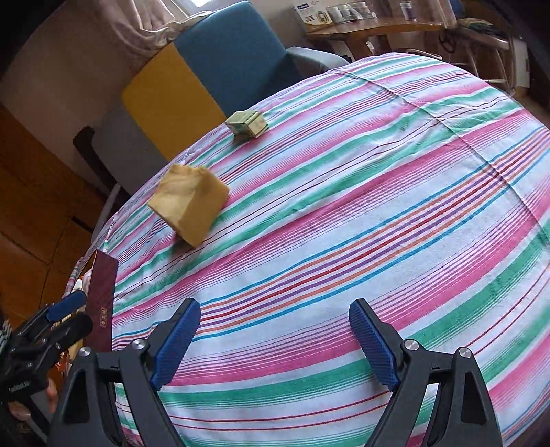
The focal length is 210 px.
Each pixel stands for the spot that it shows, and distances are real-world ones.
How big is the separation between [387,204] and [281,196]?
0.318 ft

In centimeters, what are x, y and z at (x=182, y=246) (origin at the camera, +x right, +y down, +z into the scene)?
(-11.0, 0.5, 23.6)

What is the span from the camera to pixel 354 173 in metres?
0.163

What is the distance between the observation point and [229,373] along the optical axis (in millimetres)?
131

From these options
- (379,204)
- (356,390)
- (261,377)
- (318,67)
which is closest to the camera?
(356,390)

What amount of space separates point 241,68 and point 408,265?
2.961 ft

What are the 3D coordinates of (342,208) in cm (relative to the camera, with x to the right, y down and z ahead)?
(5.2, -2.6, 15.6)

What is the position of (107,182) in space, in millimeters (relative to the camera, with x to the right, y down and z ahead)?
(-1034, -369, 967)

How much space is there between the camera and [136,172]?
92.0 centimetres

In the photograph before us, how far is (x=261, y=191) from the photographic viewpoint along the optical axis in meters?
0.212

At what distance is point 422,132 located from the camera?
14.8 centimetres

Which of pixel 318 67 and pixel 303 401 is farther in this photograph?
pixel 318 67

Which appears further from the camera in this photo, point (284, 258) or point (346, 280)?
point (284, 258)

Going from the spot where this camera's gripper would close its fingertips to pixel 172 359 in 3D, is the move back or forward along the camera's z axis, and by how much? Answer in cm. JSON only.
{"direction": "back", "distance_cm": 5.8}

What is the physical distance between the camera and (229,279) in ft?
0.577

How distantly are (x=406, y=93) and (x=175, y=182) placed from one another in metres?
0.309

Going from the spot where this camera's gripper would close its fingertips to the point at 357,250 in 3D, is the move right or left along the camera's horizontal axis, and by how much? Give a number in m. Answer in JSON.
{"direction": "right", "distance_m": 0.054}

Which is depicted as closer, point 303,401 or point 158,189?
point 303,401

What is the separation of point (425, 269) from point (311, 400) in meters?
0.104

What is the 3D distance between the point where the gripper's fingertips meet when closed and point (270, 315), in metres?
0.019

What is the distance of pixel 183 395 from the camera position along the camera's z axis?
0.441 feet

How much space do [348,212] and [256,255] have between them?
0.081m

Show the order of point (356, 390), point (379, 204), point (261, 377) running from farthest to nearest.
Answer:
point (379, 204) → point (261, 377) → point (356, 390)

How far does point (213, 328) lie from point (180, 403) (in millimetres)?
82

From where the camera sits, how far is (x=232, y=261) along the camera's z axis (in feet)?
0.601

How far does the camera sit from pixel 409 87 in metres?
0.183

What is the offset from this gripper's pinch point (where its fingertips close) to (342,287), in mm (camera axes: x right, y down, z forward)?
(42, -7, -2)
